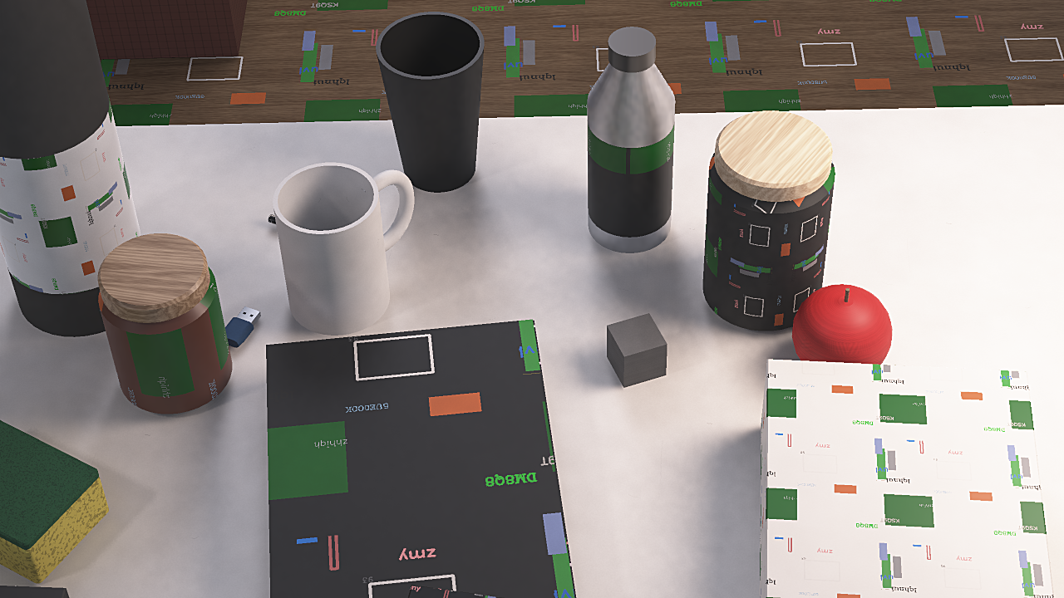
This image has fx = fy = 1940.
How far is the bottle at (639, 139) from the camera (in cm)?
125.5
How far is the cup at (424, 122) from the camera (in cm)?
135.6
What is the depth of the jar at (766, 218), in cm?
125.2
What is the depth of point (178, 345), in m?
1.172
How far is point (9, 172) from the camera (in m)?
1.169
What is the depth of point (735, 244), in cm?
120.5
